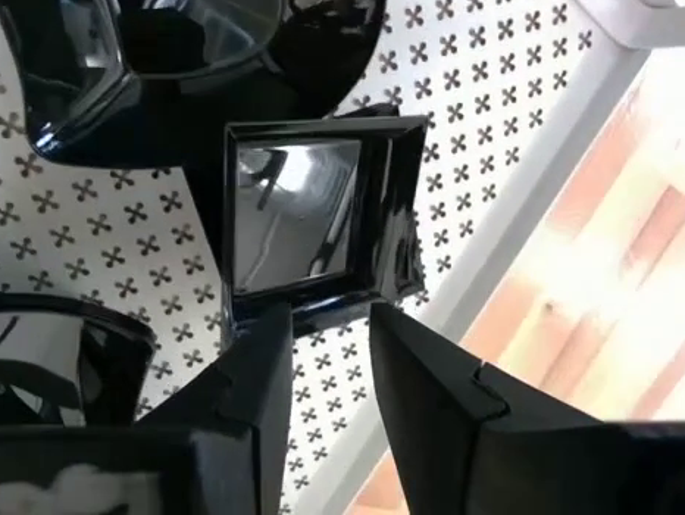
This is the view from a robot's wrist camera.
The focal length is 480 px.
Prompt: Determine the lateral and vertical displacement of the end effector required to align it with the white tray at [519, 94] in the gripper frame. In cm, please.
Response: Right 7.1 cm, up 4.6 cm.

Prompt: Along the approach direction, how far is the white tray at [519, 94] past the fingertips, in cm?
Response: About 8.7 cm.

